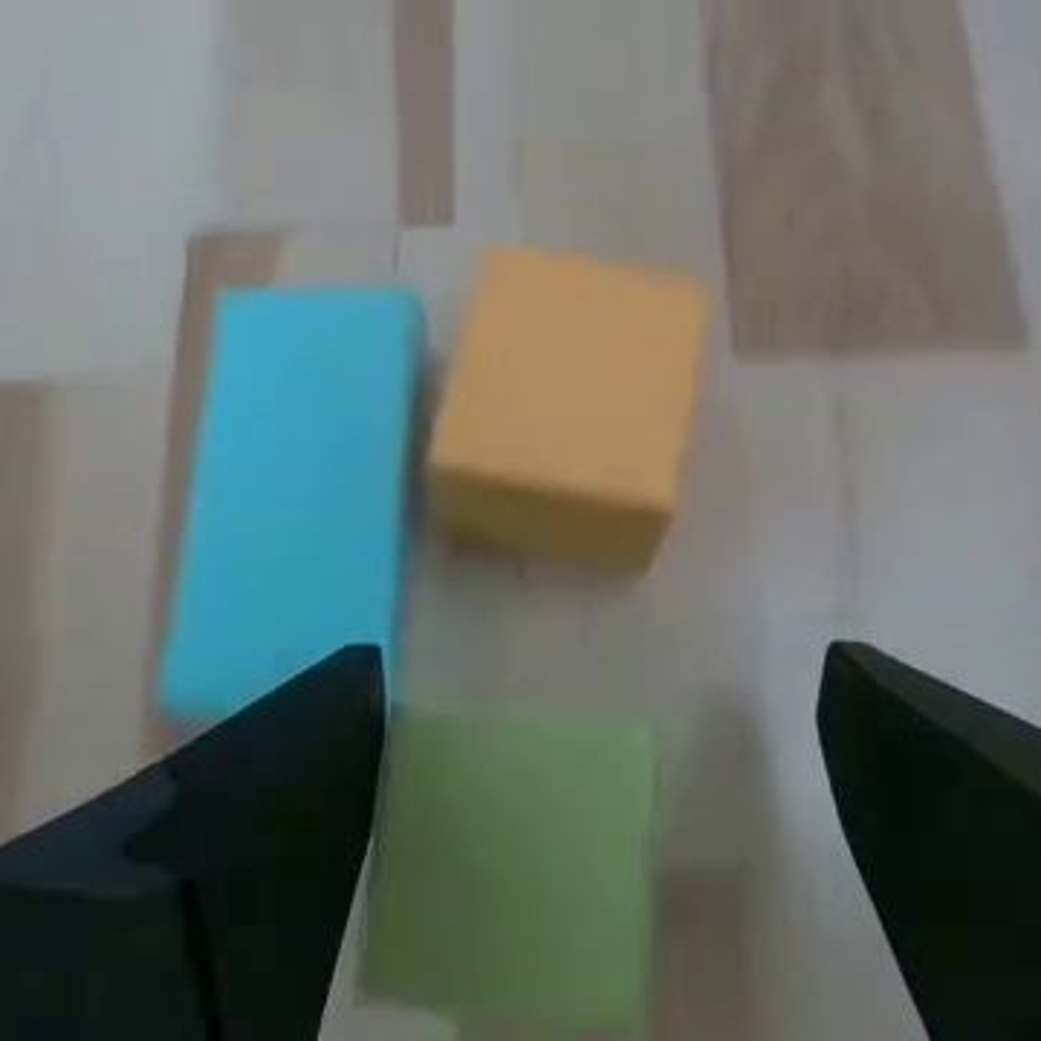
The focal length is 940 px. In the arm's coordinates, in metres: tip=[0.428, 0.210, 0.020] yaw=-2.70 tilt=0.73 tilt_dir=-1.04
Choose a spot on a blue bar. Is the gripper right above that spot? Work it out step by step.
Blue bar: at (290, 484)
Where the gripper would land: (609, 714)
Error right in the image ≈ -0.042 m
Error up in the image ≈ 0.026 m
Image right, in the arm's axes = (cos(yaw), sin(yaw)) = (cos(-2.70), sin(-2.70)) = (-0.904, -0.427)
Image up, in the arm's axes = (-sin(yaw), cos(yaw)) = (0.427, -0.904)
Move = error right × image right + error up × image up = -0.042 × (-0.904, -0.427) + 0.026 × (0.427, -0.904) = (0.049, -0.006) m
Goal = tip + move = (0.428, 0.210) + (0.049, -0.006) = (0.477, 0.204) m
Length of the move = √(0.049² + (-0.006)²) = 0.049 m
Lined up (within 0.02 m)? 0.049 ≥ 0.02, so no
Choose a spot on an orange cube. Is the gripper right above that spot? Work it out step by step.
Orange cube: at (568, 391)
Where the gripper would land: (609, 714)
Error right in the image ≈ -0.004 m
Error up in the image ≈ 0.033 m
Image right, in the arm's axes = (cos(yaw), sin(yaw)) = (cos(-2.70), sin(-2.70)) = (-0.904, -0.427)
Image up, in the arm's axes = (-sin(yaw), cos(yaw)) = (0.427, -0.904)
Move = error right × image right + error up × image up = -0.004 × (-0.904, -0.427) + 0.033 × (0.427, -0.904) = (0.018, -0.028) m
Goal = tip + move = (0.428, 0.210) + (0.018, -0.028) = (0.446, 0.182) m
Length of the move = √(0.018² + (-0.028)²) = 0.033 m
Lined up (within 0.02 m)? 0.033 ≥ 0.02, so no
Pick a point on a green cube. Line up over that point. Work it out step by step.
Green cube: at (513, 863)
Where the gripper would land: (609, 714)
Error right in the image ≈ -0.011 m
Error up in the image ≈ -0.020 m
Image right, in the arm's axes = (cos(yaw), sin(yaw)) = (cos(-2.70), sin(-2.70)) = (-0.904, -0.427)
Image up, in the arm's axes = (-sin(yaw), cos(yaw)) = (0.427, -0.904)
Move = error right × image right + error up × image up = -0.011 × (-0.904, -0.427) + (-0.020) × (0.427, -0.904) = (0.001, 0.023) m
Goal = tip + move = (0.428, 0.210) + (0.001, 0.023) = (0.429, 0.233) m
Length of the move = √(0.001² + 0.023²) = 0.023 m
Lined up before the move (within 0.02 m)? 0.023 ≥ 0.02, so no
